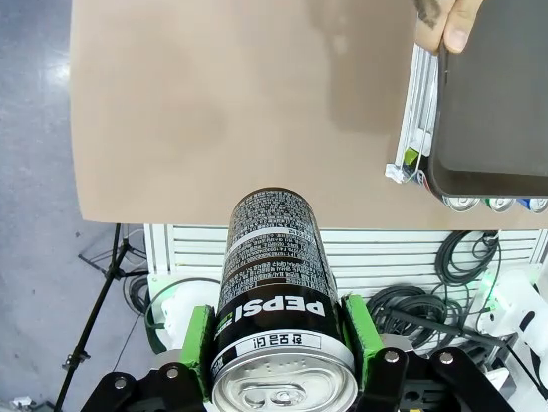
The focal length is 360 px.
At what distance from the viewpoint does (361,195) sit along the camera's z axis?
55.0cm

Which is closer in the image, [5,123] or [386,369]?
[386,369]

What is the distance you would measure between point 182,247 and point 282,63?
43.0 cm

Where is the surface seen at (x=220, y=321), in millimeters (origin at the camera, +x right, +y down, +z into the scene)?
(-20, 43, 129)

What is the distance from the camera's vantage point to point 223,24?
0.433 meters

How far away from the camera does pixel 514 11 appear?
26.2 centimetres

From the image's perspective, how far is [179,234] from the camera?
2.344 feet

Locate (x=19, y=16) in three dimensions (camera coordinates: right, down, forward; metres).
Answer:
(-1.071, -0.789, 1.088)

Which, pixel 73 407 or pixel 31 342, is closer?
pixel 31 342

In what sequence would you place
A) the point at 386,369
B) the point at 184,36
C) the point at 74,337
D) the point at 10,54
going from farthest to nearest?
the point at 74,337
the point at 10,54
the point at 184,36
the point at 386,369

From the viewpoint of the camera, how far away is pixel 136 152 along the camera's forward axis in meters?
0.492

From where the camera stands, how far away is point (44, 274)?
5.113 ft

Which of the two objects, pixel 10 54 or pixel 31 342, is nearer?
pixel 10 54

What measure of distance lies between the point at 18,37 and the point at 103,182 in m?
1.223

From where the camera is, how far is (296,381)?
0.352 ft

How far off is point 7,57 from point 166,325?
1.353 meters

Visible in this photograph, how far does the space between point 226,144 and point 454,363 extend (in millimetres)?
446

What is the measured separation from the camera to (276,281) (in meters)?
0.136

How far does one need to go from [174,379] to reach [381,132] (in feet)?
1.583

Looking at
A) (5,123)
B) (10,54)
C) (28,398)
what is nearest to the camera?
(10,54)

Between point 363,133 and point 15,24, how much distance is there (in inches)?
59.28

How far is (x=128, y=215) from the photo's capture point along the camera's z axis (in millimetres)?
532

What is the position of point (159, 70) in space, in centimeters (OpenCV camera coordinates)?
(-15.5, -18.3, 45.0)
